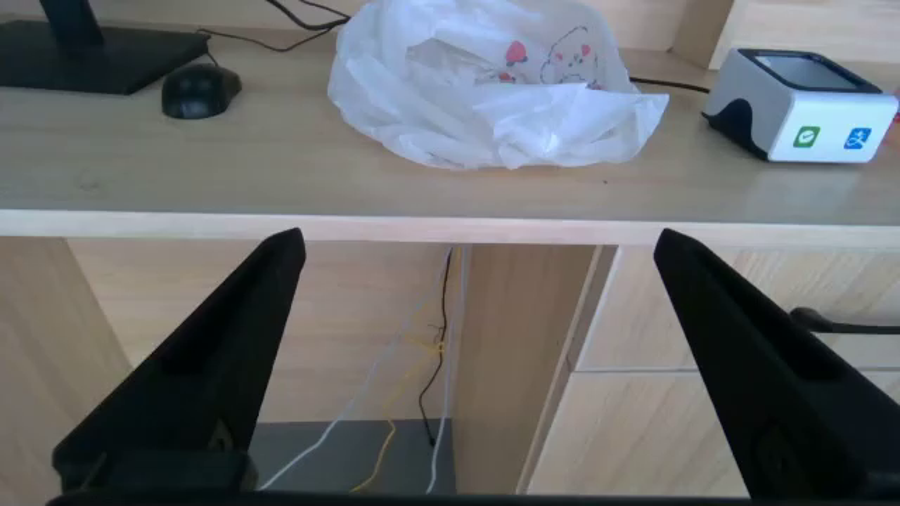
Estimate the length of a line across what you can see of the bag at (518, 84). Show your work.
Real size ~ 23.6 cm
Edge pixels: (329, 84), (632, 84)
Size in the image = 632 - 329 = 303 px
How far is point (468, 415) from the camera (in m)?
0.821
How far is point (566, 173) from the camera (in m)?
0.328
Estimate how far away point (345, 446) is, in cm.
103.8
